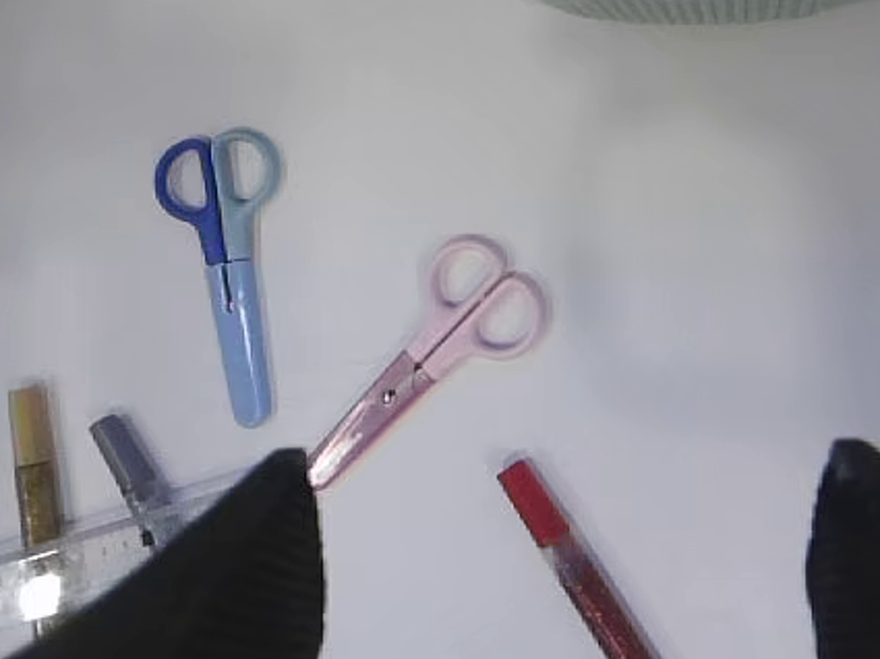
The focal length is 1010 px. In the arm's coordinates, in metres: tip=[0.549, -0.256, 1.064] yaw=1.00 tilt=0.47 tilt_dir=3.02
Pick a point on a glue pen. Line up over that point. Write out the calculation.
Glue pen: pixel (603, 614)
Spot straight below the gripper: (699, 317)
Gap right in the picture: about -0.036 m
Gap up in the picture: about -0.110 m
Picture right, in the arm's axes = (cos(yaw), sin(yaw)) = (cos(1.00), sin(1.00)) = (0.540, 0.841)
Picture up, in the arm's axes = (-sin(yaw), cos(yaw)) = (-0.841, 0.540)
Move = gap right * picture right + gap up * picture up = -0.036 * (0.540, 0.841) + (-0.110) * (-0.841, 0.540) = (0.073, -0.090) m
New position = tip + move = (0.549, -0.256) + (0.073, -0.090) = (0.622, -0.346) m
Distance to move = sqrt(0.073^2 + (-0.090)^2) = 0.116 m
Lined up before the move (within 0.02 m)? 0.116 >= 0.02, so no
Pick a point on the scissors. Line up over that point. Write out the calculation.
Scissors: pixel (222, 220)
Spot straight below the gripper: (699, 317)
Gap right in the picture: about -0.198 m
Gap up in the picture: about 0.039 m
Picture right, in the arm's axes = (cos(yaw), sin(yaw)) = (cos(1.00), sin(1.00)) = (0.540, 0.841)
Picture up, in the arm's axes = (-sin(yaw), cos(yaw)) = (-0.841, 0.540)
Move = gap right * picture right + gap up * picture up = -0.198 * (0.540, 0.841) + 0.039 * (-0.841, 0.540) = (-0.140, -0.145) m
New position = tip + move = (0.549, -0.256) + (-0.140, -0.145) = (0.409, -0.401) m
Distance to move = sqrt((-0.140)^2 + (-0.145)^2) = 0.202 m
Lined up before the move (within 0.02 m)? 0.202 >= 0.02, so no
